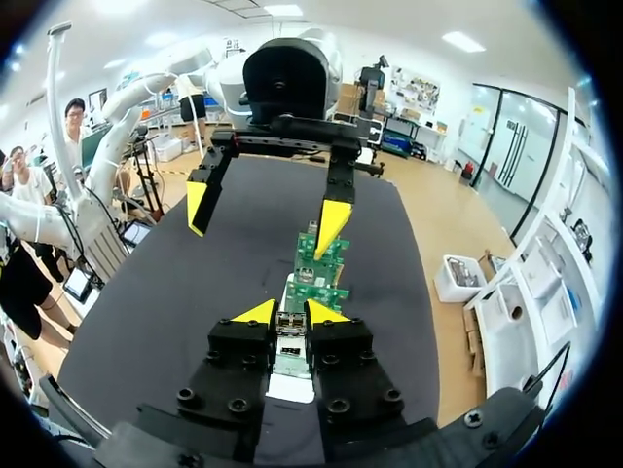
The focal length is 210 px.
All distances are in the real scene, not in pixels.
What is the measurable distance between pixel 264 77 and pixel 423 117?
4.407 meters

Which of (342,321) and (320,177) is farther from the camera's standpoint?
(320,177)

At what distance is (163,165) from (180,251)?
2788 mm

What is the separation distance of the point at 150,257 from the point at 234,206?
10.29 inches

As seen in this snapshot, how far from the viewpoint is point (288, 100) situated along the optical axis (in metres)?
0.147

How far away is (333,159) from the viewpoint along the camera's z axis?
0.151 metres

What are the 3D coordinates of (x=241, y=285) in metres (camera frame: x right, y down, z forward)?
(-0.104, 0.105, 0.357)

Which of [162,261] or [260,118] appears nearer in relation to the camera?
[260,118]

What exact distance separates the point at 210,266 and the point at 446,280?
1.442 metres

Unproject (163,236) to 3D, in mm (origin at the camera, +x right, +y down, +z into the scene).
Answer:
(-331, 21, 425)

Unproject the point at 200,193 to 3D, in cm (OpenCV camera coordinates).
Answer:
(-7.3, -2.6, 14.0)

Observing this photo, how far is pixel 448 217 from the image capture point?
1974 millimetres

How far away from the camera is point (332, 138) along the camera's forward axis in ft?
0.513

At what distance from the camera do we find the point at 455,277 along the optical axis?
1088 millimetres

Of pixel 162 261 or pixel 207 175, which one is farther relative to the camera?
pixel 162 261

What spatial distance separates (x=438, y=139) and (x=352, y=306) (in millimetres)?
4515

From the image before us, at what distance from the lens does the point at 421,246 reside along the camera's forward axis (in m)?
1.597

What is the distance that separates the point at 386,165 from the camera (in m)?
2.904

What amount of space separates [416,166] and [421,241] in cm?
214.1

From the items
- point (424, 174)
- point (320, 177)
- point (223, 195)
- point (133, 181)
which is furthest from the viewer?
point (424, 174)

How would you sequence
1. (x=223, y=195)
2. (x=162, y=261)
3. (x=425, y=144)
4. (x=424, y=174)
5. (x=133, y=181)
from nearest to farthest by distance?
1. (x=162, y=261)
2. (x=223, y=195)
3. (x=133, y=181)
4. (x=424, y=174)
5. (x=425, y=144)

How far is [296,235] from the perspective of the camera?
0.472 meters

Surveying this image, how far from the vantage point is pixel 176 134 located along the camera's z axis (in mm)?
3185
